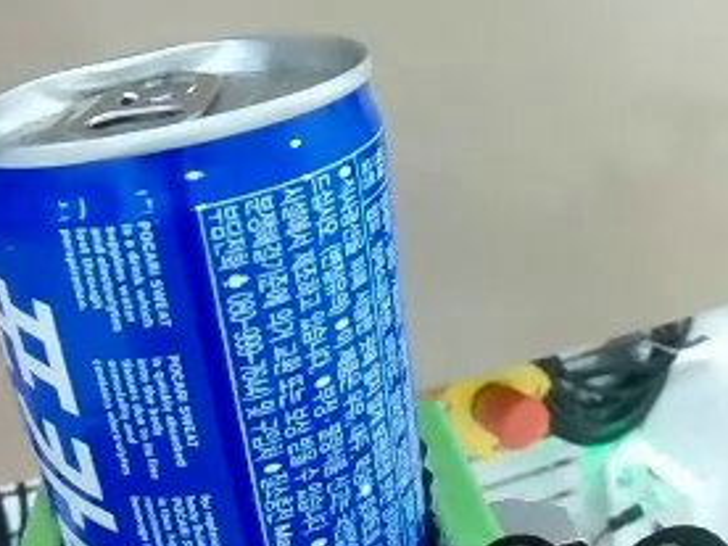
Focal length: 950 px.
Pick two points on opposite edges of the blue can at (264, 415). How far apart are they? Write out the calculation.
Physical size ≈ 4.6 cm
Opposite edges: (37, 463), (409, 386)
Apparent size = sqrt((409 - 37)^2 + (463 - 386)^2) = 380 px
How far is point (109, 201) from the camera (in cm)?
9.3
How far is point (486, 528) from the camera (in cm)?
11.9
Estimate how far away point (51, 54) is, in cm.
41.4
